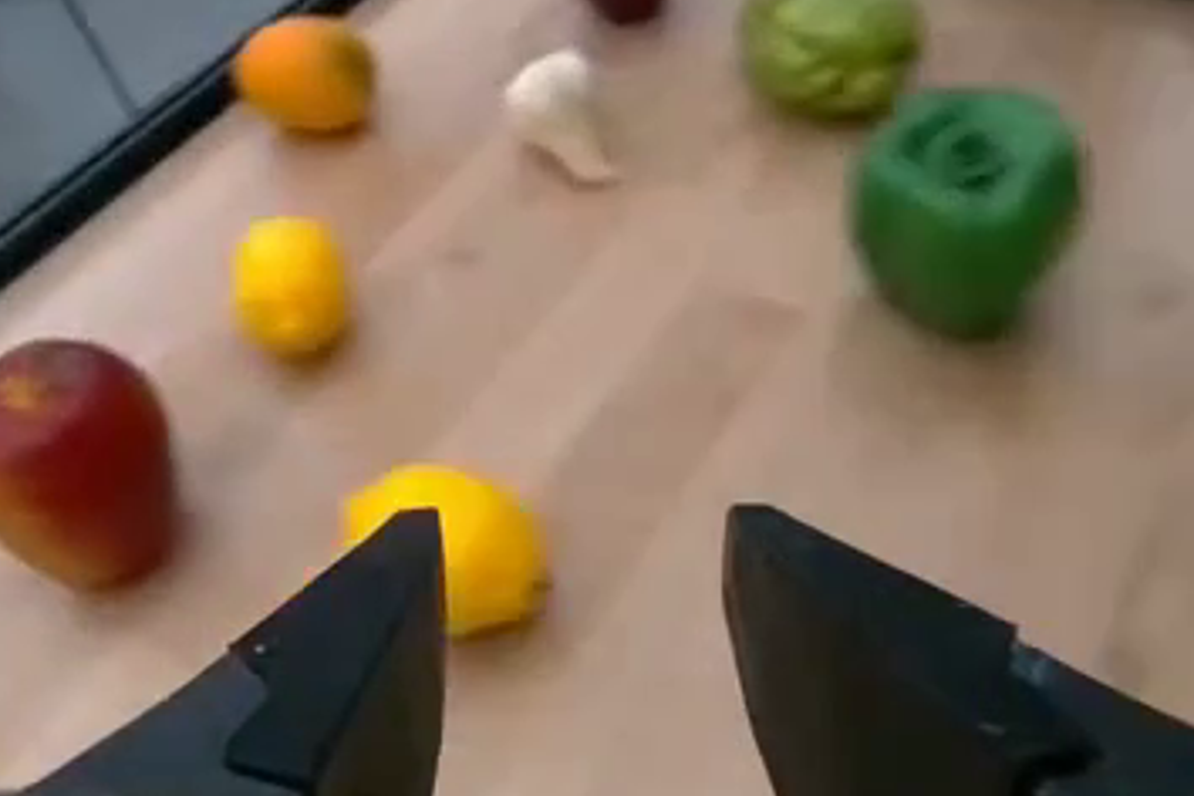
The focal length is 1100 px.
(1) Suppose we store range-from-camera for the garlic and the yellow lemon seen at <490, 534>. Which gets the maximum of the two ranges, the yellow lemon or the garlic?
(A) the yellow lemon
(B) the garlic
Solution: B
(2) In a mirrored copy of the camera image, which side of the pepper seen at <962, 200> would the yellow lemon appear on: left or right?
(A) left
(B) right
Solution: B
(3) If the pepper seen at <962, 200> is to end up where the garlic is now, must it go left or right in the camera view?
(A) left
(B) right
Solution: A
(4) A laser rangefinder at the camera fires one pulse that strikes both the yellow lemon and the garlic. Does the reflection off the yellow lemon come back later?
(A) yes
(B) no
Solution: B
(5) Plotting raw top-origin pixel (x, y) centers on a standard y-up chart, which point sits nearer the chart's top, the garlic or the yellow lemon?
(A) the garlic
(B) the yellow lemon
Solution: B
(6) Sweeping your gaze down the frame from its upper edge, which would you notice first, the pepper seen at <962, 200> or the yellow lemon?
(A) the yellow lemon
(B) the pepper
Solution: B
